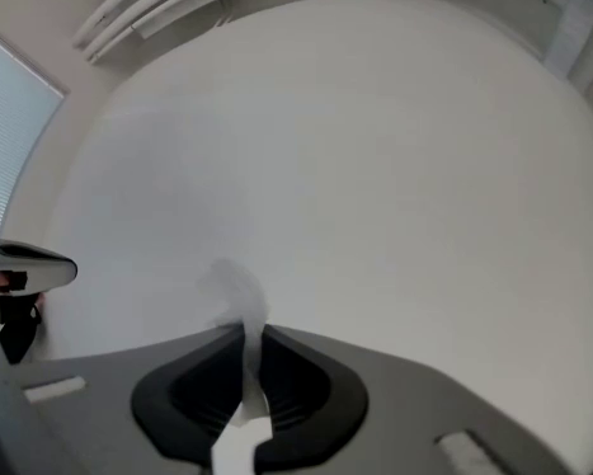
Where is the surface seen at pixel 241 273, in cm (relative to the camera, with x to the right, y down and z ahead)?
(-8.6, 5.9, 29.5)

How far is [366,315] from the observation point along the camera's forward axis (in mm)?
255

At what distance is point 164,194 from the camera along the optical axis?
0.373 m

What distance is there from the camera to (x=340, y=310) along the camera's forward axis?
26.2cm

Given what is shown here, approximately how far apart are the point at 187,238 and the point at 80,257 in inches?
19.36

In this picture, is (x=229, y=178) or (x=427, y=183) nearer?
(x=427, y=183)

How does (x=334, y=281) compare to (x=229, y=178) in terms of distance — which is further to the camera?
(x=229, y=178)

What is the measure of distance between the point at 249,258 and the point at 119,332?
0.365m

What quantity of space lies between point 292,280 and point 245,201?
0.161m

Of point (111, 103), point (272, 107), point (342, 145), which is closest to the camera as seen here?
point (342, 145)

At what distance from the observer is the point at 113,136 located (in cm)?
54.5

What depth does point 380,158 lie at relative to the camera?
0.310 meters

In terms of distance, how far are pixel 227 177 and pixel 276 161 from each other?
101mm

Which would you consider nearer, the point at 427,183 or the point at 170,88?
the point at 427,183

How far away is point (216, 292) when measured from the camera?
29.2 cm

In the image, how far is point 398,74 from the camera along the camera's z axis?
0.357 meters

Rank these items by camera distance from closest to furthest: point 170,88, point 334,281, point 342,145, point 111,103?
point 334,281 < point 342,145 < point 170,88 < point 111,103

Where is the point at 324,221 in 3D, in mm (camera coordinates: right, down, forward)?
(43, -24, 298)

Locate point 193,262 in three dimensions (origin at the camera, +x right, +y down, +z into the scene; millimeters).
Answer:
(-185, 47, 315)

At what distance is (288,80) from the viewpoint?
0.403 m

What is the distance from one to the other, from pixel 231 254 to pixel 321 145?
0.253 meters

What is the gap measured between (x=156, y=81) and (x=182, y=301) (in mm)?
1024

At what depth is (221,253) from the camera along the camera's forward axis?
12.23 inches
